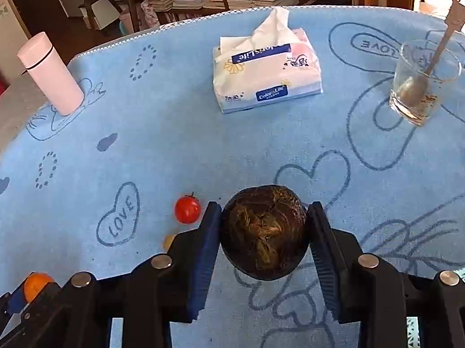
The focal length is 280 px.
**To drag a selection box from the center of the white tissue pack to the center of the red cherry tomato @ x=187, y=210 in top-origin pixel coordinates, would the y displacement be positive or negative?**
Positive

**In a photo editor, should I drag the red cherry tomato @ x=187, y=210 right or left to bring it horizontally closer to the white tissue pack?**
Right

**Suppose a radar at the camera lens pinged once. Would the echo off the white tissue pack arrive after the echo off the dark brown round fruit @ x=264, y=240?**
Yes

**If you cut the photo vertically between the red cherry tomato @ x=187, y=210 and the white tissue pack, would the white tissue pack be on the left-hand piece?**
No

